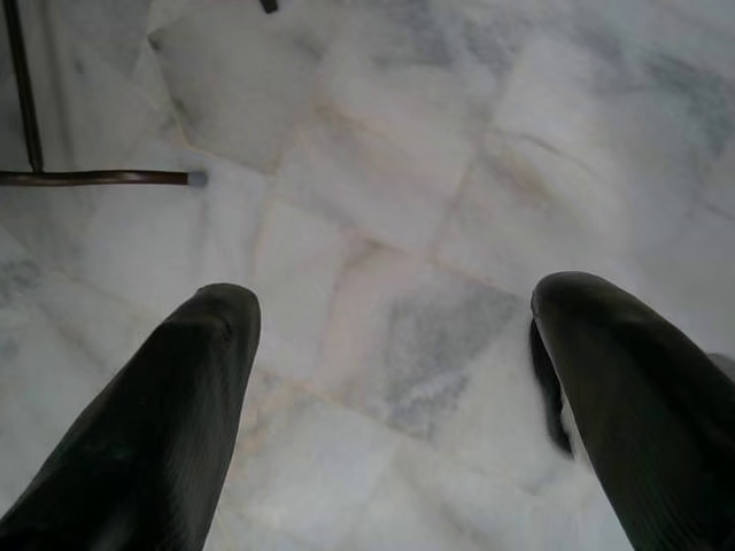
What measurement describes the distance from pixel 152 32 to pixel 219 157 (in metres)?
0.282

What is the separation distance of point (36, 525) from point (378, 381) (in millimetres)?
606

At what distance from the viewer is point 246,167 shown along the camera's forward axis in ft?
2.356

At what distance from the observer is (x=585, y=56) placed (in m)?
0.595

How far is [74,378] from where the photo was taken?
2.766 feet

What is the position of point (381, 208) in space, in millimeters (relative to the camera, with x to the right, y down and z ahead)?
(12, -97, 663)

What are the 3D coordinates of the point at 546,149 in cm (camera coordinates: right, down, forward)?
(22.5, -16.6, 61.1)

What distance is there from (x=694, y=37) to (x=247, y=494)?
869 mm

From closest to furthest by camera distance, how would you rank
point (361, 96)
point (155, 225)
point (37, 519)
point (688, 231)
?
point (37, 519), point (688, 231), point (361, 96), point (155, 225)

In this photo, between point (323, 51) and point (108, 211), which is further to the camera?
point (108, 211)

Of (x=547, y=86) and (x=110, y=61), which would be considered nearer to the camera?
(x=547, y=86)

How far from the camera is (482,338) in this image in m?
0.636

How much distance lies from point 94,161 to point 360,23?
53.1 centimetres

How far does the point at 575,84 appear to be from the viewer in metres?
0.599

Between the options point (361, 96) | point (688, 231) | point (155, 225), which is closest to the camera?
point (688, 231)

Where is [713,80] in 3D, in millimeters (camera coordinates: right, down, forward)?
(409, -237, 565)

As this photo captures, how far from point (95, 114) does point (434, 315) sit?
2.297ft

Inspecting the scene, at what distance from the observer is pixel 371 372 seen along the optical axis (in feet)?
2.204

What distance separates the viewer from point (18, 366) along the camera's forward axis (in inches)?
34.22

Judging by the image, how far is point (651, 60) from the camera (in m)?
0.578

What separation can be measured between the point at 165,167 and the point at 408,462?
607 millimetres

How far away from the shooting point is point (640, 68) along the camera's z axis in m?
0.581

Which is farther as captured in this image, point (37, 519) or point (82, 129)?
point (82, 129)
